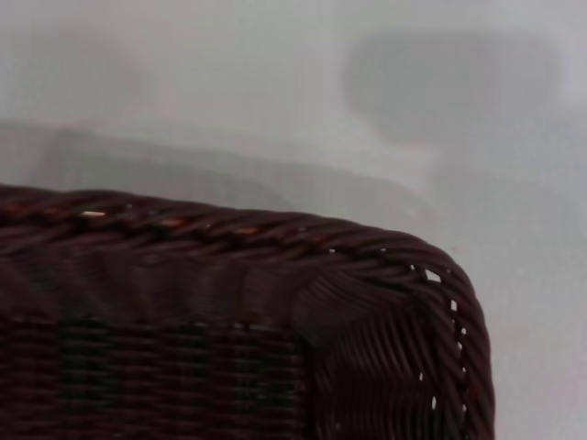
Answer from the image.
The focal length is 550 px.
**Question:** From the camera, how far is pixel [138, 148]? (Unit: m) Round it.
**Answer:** About 0.25 m.

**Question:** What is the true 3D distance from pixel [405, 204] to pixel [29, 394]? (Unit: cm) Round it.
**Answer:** About 18 cm.

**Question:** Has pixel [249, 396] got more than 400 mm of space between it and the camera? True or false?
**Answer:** False.

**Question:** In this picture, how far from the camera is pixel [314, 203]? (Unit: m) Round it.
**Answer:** About 0.25 m.

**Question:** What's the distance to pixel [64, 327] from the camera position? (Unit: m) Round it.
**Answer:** About 0.23 m.

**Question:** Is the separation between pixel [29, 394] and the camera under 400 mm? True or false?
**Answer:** True.

